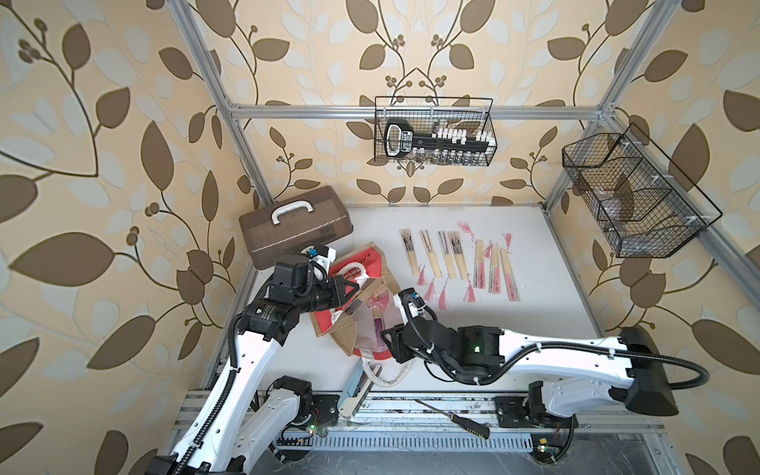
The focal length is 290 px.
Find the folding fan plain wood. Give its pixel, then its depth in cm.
(430, 294), 96.7 cm
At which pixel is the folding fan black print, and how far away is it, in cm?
(406, 233), 112.2 cm
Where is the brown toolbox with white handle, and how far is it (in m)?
(282, 228), 0.895 m
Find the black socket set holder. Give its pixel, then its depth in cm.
(476, 149), 85.6 cm
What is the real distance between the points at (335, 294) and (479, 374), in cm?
31.7
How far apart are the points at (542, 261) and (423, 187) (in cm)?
52.4
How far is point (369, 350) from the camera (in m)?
0.756
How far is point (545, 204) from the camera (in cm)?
124.1
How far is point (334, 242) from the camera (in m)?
0.944
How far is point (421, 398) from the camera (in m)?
0.781
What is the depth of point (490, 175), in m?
1.140
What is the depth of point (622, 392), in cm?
45.6
